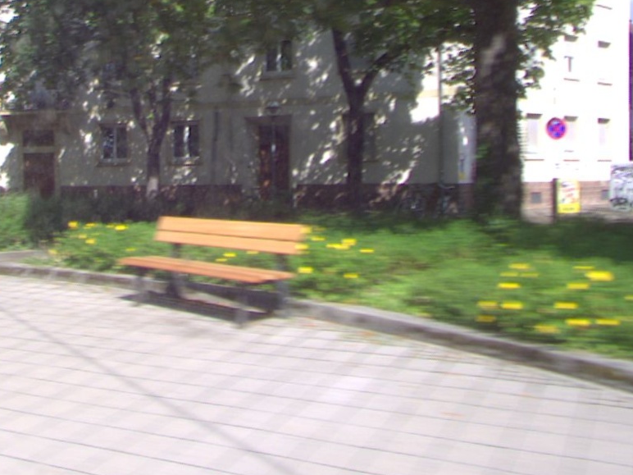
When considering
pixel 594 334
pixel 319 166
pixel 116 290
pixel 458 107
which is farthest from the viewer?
pixel 319 166

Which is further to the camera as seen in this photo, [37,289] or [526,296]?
[37,289]

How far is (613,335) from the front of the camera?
590 centimetres

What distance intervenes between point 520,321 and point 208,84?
2578 centimetres

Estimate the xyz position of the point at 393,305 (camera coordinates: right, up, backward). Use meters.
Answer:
(0.65, -0.58, -7.58)

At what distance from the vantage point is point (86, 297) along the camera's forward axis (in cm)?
868

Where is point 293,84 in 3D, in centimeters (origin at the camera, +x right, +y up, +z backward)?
(-86, 545, -2980)

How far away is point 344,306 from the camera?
7446mm

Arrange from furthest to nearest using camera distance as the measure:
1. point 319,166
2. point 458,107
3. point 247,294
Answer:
1. point 319,166
2. point 458,107
3. point 247,294

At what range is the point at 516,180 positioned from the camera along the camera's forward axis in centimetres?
1178

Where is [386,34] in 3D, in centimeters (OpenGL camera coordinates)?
(212, 610, -2571)

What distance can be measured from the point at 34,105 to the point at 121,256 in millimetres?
24444

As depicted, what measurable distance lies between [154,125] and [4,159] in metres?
8.18

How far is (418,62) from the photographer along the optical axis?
24.9 m

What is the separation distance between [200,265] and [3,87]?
19.5 meters

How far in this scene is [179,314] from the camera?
7.70m

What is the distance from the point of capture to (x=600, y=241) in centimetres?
850

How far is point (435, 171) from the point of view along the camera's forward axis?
28.3 meters

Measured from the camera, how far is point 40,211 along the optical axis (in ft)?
43.1

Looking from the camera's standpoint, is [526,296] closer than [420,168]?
Yes

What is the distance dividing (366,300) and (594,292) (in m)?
2.12

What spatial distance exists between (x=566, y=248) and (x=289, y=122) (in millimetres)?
23312
